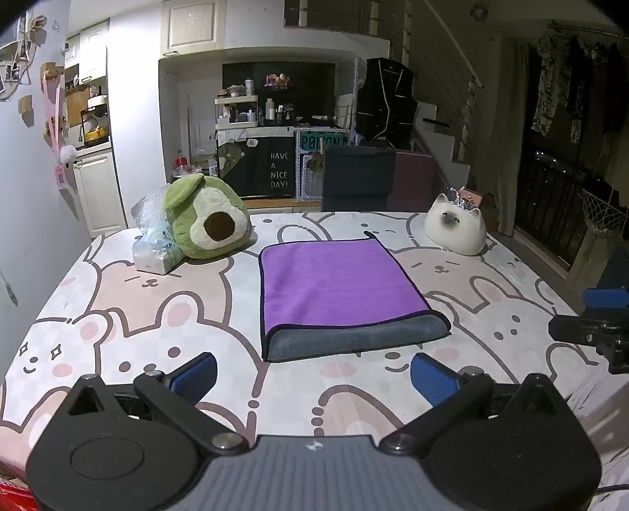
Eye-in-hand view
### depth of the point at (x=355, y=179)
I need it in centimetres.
140.3 centimetres, roughly.

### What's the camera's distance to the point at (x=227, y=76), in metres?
Somewhere near 1.923 metres.

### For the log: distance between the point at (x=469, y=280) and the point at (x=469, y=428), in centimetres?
61.6 centimetres

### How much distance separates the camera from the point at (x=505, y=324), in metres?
0.472 metres from the camera.

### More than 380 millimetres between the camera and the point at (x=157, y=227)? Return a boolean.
true

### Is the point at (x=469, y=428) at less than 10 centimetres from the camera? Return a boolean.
true

